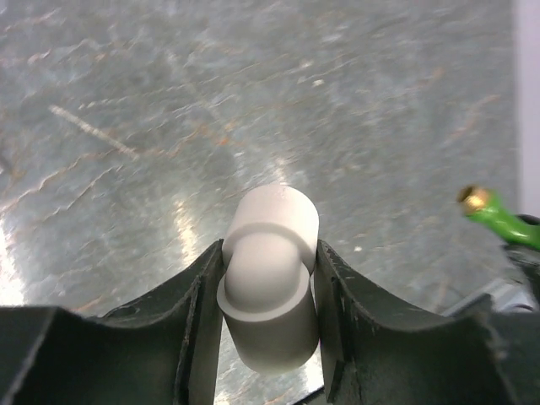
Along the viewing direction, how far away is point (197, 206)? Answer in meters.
From the lens, point (197, 206) is about 0.298 m away.
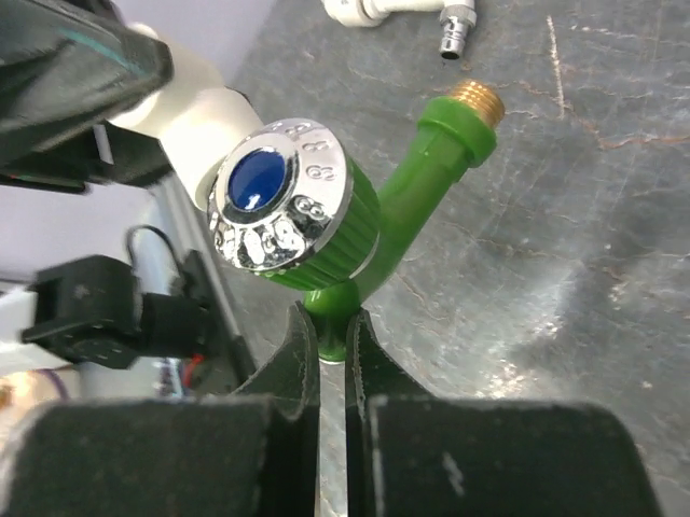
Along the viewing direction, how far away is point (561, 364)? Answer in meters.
From the lens, point (561, 364) is about 0.202 m away.
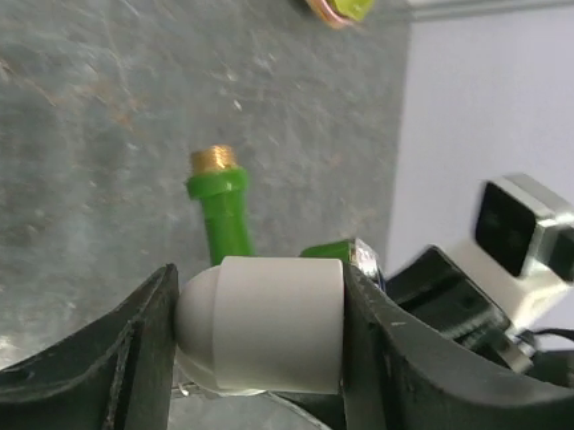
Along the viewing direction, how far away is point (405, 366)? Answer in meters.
From the lens, point (405, 366) is about 0.084 m away.
